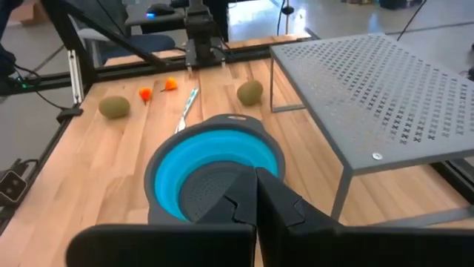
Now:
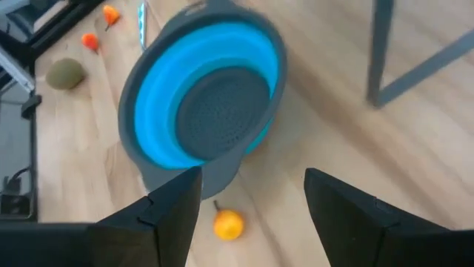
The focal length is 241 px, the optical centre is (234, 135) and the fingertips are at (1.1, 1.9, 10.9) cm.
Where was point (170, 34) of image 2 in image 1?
[212, 124]
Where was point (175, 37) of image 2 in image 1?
[214, 127]
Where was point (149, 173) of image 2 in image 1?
[155, 210]
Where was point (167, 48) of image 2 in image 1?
[205, 131]
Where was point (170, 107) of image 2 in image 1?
[185, 171]
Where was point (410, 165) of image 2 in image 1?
out of view
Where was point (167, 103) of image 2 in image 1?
[184, 167]
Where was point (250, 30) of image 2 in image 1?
[265, 148]
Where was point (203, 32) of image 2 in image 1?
[234, 133]
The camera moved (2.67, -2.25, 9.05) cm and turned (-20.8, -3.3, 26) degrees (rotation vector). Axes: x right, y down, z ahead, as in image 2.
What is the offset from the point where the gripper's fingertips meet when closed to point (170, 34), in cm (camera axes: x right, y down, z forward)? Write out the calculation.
In image 1: (212, 124)
Lens distortion: small
With the camera's turn undone = (212, 124) rotated by (20.8, 3.3, -26) degrees = (201, 43)
Disparity in x = 201 - 170 = 31 px
Pixels from centre = 201 - 234 = -33 px
Depth = (focal length · move right - pixels from centre · move ahead) / disparity = (241 · 2.67 - (-33) · 9.05) / 31 = (643.47 - (-298.65)) / 31 = 942.12 / 31 = 30.4 cm
Right of the camera = (x - centre x) · depth / focal length = (170 - 234) · 30.4 / 241 = -8.1 cm
Down from the camera = (y - centre y) · depth / focal length = (34 - 135) · 30.4 / 241 = -12.7 cm
From the fingertips = (right, down, depth) - fingertips = (-8.1, -12.7, 30.4) - (1.1, 1.9, 10.9) = (-9.2, -14.6, 19.5) cm
Would the fingertips close on that exact spot? no
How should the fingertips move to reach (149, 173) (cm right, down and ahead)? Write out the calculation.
In image 1: (155, 210)
Lens distortion: small
With the camera's turn undone = (155, 210) rotated by (20.8, 3.3, -26) degrees = (193, 144)
Disparity in x = 193 - 149 = 44 px
Pixels from centre = 193 - 234 = -41 px
Depth = (focal length · move right - pixels from centre · move ahead) / disparity = (241 · 2.67 - (-41) · 9.05) / 44 = (643.47 - (-371.05)) / 44 = 1014.52 / 44 = 23.1 cm
Right of the camera = (x - centre x) · depth / focal length = (149 - 234) · 23.1 / 241 = -8.1 cm
Down from the camera = (y - centre y) · depth / focal length = (173 - 135) · 23.1 / 241 = 3.6 cm
From the fingertips = (right, down, depth) - fingertips = (-8.1, 3.6, 23.1) - (1.1, 1.9, 10.9) = (-9.2, 1.7, 12.2) cm
Would the fingertips close on that exact spot? no
